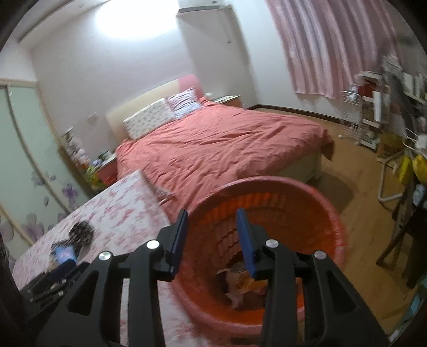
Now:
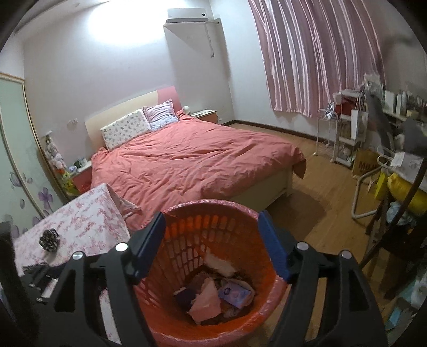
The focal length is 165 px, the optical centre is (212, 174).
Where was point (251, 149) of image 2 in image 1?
[281, 131]
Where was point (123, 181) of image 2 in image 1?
[152, 169]
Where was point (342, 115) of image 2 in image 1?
[364, 97]
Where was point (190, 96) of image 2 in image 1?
[211, 83]
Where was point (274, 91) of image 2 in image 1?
[295, 74]
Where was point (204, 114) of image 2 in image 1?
[227, 99]
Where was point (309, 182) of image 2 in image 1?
[337, 165]
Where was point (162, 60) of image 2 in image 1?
[179, 49]
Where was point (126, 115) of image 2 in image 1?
[148, 105]
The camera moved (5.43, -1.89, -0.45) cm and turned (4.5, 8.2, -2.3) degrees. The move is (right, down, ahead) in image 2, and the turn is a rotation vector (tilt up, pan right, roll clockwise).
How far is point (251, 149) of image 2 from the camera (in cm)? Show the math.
Same point in image 1: (281, 131)
Lens distortion: too large to triangulate
Depth ≈ 102.3 cm
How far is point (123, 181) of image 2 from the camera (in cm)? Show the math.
Same point in image 1: (152, 169)
Lens distortion: too large to triangulate
Depth ≈ 101.1 cm
